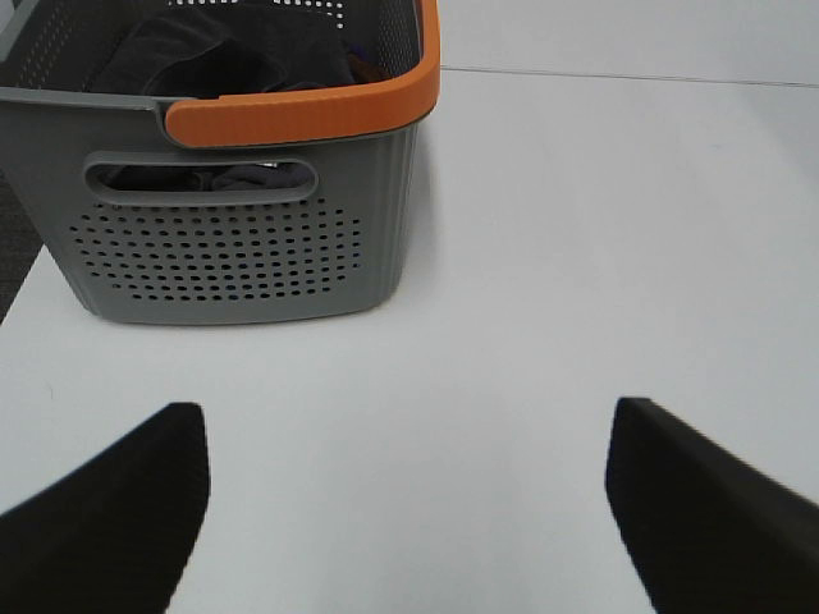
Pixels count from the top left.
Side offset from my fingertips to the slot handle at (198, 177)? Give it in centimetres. left: 13 centimetres
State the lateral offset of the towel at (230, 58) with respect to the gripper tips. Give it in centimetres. left: 13 centimetres
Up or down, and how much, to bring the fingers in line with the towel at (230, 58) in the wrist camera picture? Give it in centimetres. up: 6 centimetres
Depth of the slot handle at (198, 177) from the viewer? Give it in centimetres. approx. 40 centimetres
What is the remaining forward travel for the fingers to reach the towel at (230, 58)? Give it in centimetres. approx. 42 centimetres
